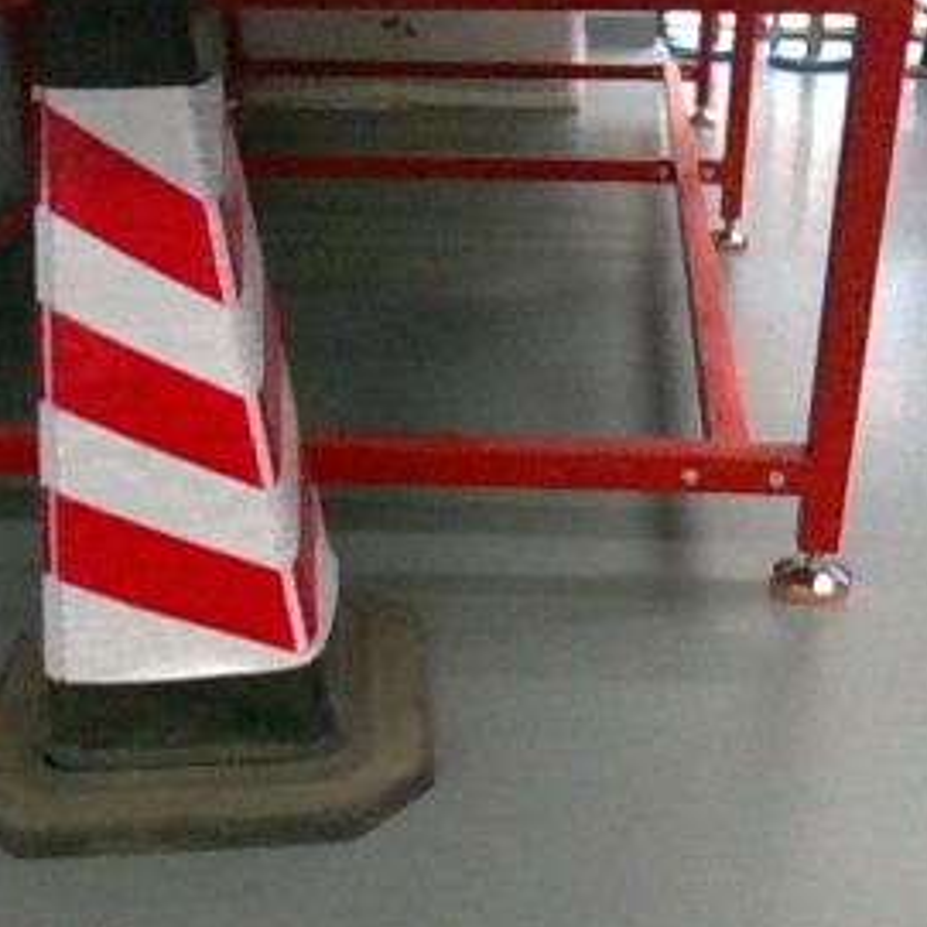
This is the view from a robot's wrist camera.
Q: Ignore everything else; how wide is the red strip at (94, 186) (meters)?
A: 0.053
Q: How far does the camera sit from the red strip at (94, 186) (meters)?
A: 0.885
